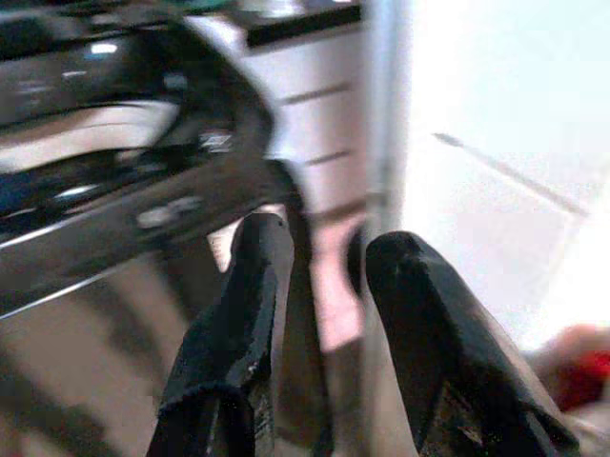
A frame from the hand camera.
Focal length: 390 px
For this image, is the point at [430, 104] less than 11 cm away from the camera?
no
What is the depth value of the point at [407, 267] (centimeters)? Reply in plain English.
About 8.0 cm from the camera.
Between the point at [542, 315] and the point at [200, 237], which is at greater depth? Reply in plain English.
The point at [200, 237] is farther.
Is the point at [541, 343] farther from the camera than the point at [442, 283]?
yes
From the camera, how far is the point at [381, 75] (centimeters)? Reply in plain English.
Its depth is about 27.5 cm.
